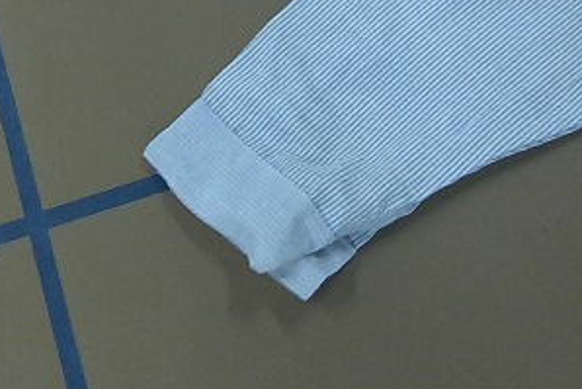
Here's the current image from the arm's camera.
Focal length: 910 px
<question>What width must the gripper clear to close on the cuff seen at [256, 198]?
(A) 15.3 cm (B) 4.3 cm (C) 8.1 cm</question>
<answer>B</answer>
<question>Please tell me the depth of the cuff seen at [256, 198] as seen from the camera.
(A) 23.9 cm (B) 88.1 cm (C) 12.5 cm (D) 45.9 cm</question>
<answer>D</answer>
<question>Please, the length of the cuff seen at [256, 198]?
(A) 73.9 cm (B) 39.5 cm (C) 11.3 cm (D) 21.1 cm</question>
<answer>C</answer>
